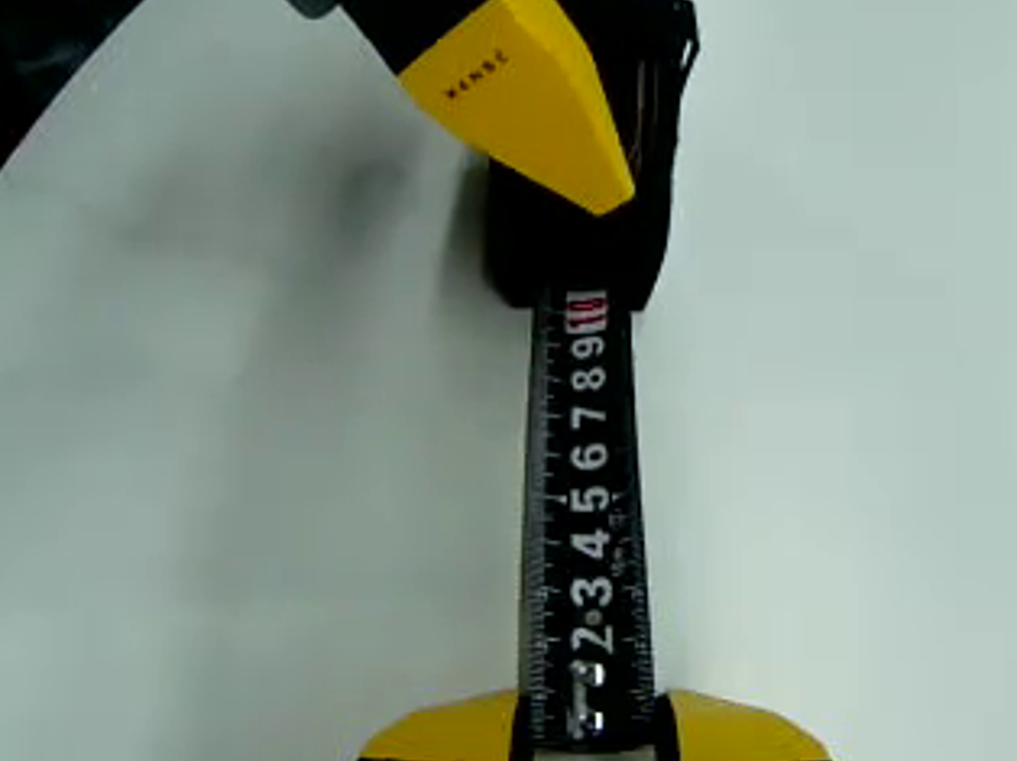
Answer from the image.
How wide is the tape measure near (587, 681) from the gripper's point of view, in cm? Round it. Return JSON.
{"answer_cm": 2}

